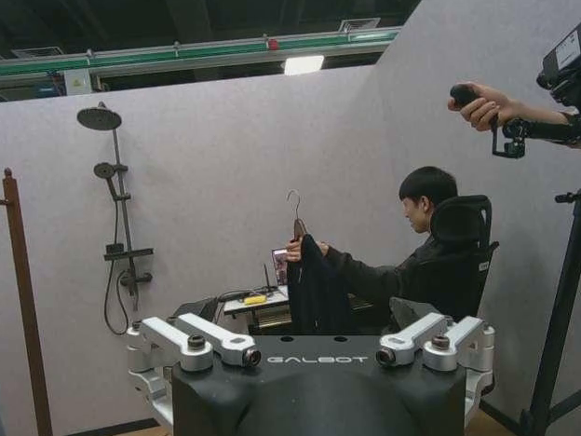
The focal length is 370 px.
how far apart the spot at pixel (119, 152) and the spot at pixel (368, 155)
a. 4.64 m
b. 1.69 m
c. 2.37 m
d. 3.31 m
b.
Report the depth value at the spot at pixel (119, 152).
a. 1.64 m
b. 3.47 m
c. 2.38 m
c.
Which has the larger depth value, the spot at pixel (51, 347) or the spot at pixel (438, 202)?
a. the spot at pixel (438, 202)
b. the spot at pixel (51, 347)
b.
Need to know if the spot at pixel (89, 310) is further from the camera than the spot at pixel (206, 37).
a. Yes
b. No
b.
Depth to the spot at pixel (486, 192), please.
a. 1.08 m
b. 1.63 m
b.
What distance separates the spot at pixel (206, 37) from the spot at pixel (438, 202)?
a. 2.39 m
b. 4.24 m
b.
